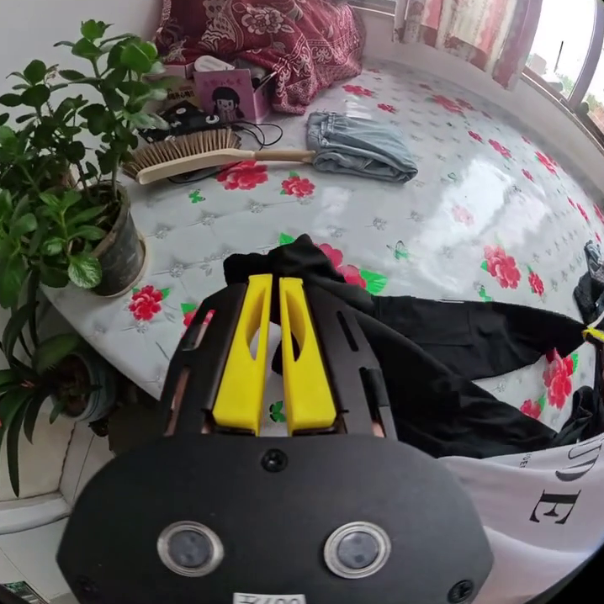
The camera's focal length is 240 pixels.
1. Along the viewing direction, how far away is the spot at (439, 307)? Use m.
0.425
2. Estimate how far the spot at (151, 244) lies from the spot at (439, 307) in the physical scene. Use m.
0.626
3. Taking depth into account, what's the distance between the spot at (111, 362) and the spot at (438, 96)? Use m.
1.734
